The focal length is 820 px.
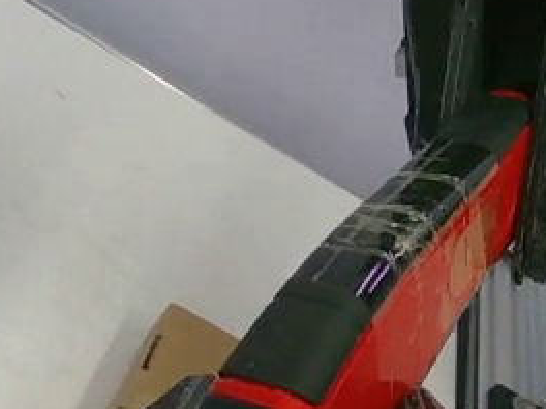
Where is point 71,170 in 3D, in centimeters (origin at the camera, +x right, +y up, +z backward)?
(-15.1, 2.4, -63.3)

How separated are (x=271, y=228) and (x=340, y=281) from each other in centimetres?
57.9

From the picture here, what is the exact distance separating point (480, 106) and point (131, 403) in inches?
12.73

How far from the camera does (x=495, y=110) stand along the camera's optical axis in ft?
0.611

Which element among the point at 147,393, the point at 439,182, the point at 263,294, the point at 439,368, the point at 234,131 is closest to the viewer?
the point at 439,182

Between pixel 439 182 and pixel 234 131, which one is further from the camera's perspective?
pixel 234 131

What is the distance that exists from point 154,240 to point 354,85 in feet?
0.922

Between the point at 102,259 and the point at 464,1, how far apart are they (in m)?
0.430

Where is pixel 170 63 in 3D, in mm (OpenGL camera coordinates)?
(-98, 135, -821)

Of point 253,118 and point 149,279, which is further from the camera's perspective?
point 253,118

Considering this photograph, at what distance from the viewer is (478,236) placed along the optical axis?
0.163m

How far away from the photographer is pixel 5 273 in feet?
1.768

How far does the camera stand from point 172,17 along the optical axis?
79.5 centimetres

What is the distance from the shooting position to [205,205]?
2.241 ft

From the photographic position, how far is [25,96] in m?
0.662

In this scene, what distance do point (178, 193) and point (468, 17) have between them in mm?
490

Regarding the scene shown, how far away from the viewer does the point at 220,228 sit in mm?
674

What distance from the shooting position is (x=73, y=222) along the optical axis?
1.967ft

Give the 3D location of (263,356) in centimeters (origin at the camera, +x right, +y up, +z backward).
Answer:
(-0.1, -2.2, -11.9)

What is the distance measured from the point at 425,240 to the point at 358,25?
650 mm

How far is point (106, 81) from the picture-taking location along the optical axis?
726 millimetres

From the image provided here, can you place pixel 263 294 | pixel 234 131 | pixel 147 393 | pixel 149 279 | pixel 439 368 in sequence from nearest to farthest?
pixel 147 393, pixel 149 279, pixel 263 294, pixel 439 368, pixel 234 131

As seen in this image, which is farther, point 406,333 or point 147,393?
point 147,393
